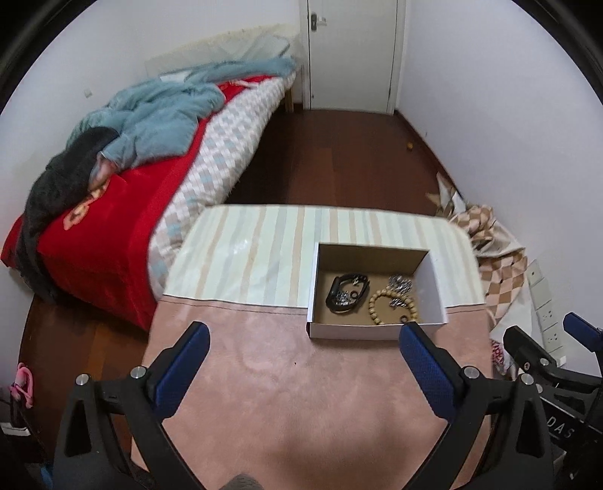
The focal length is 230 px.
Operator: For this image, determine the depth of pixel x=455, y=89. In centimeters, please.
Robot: ~89.3 cm
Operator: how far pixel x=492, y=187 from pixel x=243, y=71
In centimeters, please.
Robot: ~177.8 cm
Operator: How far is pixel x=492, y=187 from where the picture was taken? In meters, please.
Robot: ~0.799 m
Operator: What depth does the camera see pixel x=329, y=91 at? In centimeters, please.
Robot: ~185.6 cm
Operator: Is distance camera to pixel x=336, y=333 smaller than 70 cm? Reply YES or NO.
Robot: YES
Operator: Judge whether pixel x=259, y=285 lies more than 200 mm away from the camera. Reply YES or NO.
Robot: YES
